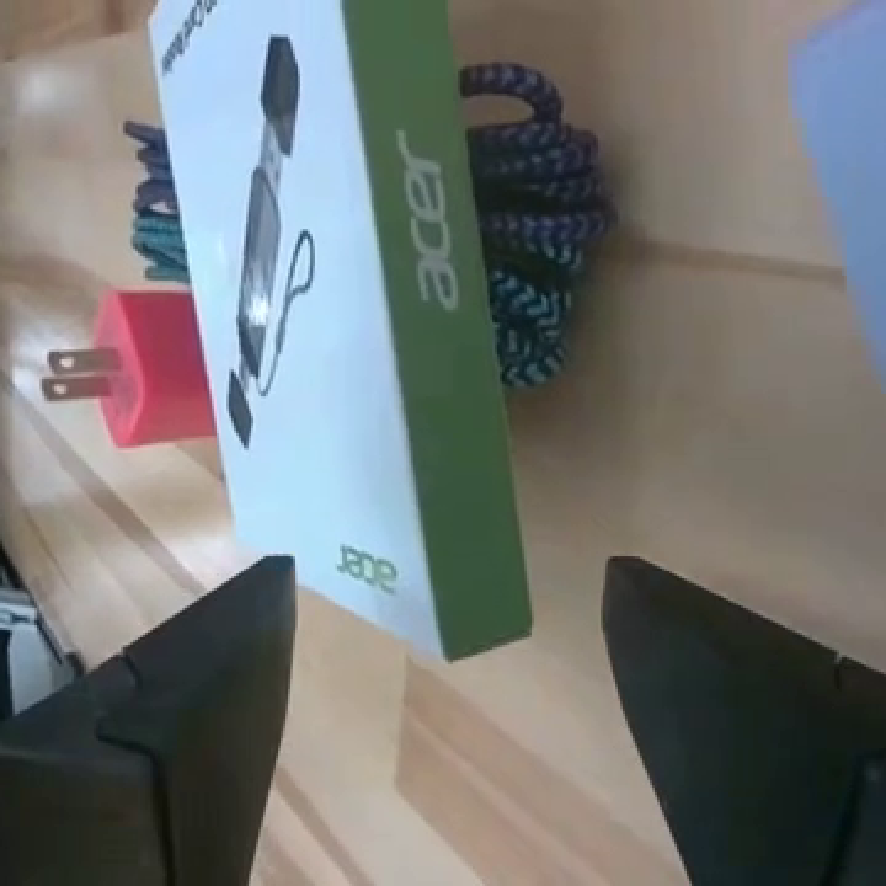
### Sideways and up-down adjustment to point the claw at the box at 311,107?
Left 0.7 inches / up 2.4 inches

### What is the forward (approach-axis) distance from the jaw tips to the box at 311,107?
Approximately 0.7 inches

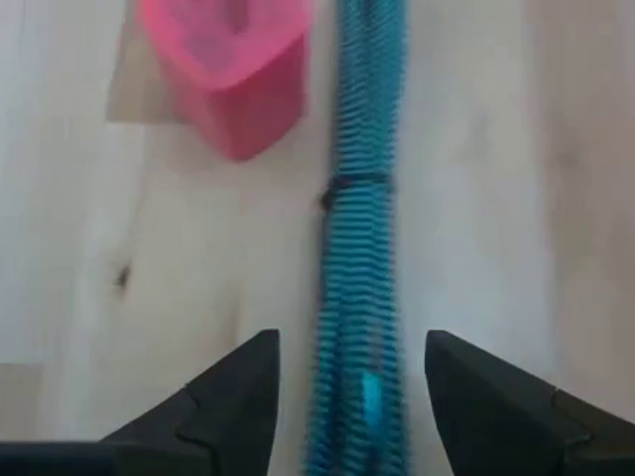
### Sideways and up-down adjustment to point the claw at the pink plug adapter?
Left 1.1 inches / up 2.6 inches

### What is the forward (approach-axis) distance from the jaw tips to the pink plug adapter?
Approximately 0.9 inches

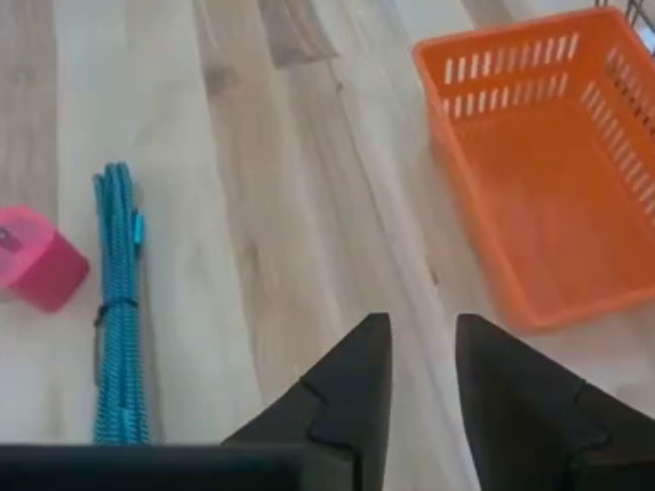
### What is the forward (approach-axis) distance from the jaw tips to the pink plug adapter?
Approximately 4.9 inches

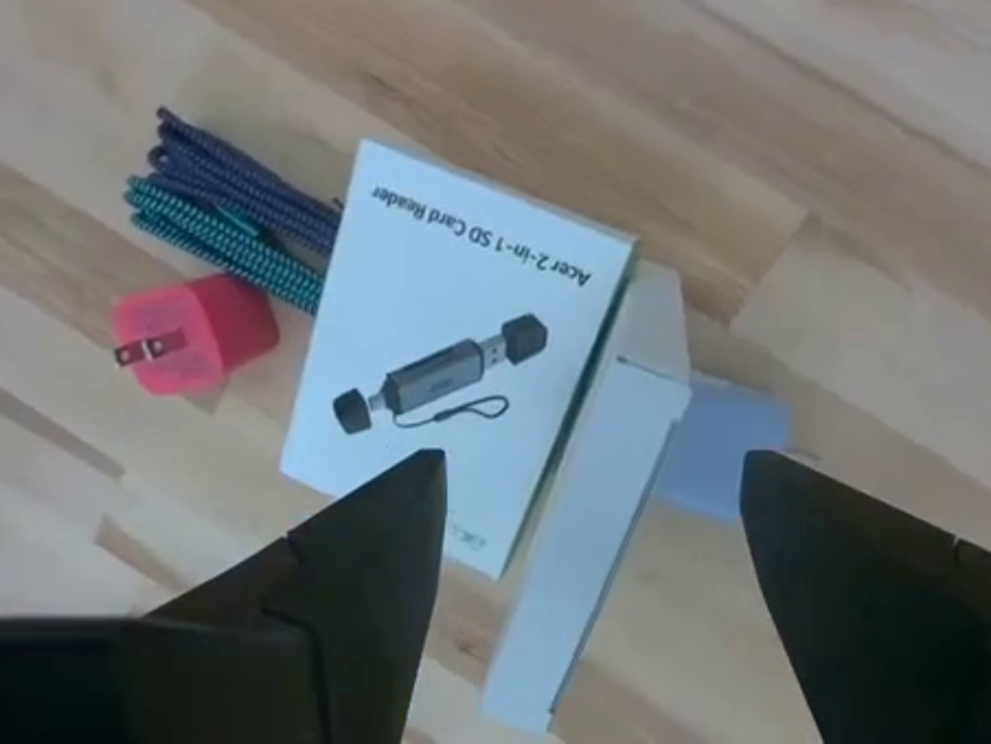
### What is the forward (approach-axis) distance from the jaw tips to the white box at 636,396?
Approximately 0.6 inches

